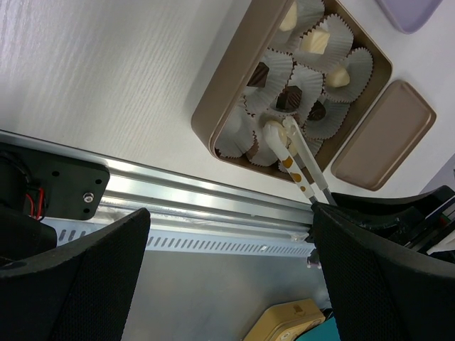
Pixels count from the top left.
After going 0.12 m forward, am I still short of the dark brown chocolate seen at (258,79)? yes
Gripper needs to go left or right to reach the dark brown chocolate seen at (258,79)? right
